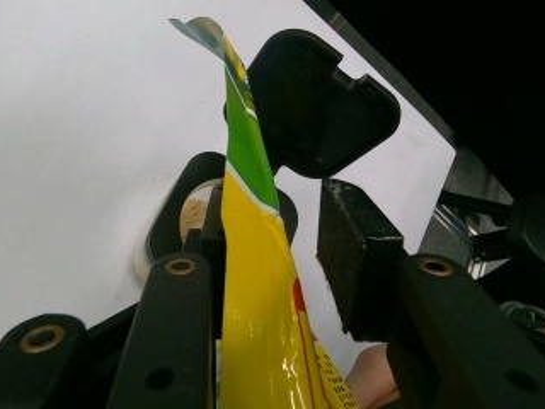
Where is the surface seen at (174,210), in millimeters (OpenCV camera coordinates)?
(-51, 3, 189)

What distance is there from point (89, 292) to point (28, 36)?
0.190 m

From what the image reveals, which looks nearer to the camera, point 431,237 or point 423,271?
point 423,271

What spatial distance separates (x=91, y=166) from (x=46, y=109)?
0.050 meters

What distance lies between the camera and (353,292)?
3.33 inches

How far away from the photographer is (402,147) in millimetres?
412

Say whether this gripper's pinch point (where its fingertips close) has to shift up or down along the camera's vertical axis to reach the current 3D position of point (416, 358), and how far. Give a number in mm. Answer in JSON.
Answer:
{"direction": "down", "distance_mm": 29}

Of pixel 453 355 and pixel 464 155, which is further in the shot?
pixel 464 155

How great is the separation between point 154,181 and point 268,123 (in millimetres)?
115

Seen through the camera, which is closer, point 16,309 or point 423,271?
point 423,271

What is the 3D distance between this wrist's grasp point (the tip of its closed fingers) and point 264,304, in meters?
0.040

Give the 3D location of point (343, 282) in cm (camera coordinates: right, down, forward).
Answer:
(1.7, 1.9, 9.1)

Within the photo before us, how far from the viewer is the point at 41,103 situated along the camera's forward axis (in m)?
0.247

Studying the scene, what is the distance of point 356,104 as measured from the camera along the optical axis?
0.570ft

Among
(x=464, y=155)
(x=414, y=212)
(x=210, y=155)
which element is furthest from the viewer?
(x=464, y=155)

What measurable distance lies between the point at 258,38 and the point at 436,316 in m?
0.348

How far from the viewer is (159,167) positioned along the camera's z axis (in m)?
0.275

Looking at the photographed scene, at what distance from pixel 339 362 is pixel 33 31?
34.6cm

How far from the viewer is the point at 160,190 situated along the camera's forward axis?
0.271 m

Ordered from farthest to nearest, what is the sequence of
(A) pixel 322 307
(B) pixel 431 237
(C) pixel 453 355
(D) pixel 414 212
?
(B) pixel 431 237
(D) pixel 414 212
(A) pixel 322 307
(C) pixel 453 355

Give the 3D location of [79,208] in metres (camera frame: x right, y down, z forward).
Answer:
(-0.130, 0.003, 0.240)

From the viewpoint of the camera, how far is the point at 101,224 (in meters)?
0.244

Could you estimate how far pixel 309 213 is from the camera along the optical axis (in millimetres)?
329

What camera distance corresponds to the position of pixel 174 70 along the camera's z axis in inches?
12.01

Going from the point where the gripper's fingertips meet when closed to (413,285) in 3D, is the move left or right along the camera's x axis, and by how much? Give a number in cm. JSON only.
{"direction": "right", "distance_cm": 2.5}

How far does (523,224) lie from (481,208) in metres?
1.165

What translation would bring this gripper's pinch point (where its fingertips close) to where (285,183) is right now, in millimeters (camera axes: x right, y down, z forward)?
(9, -21, 214)
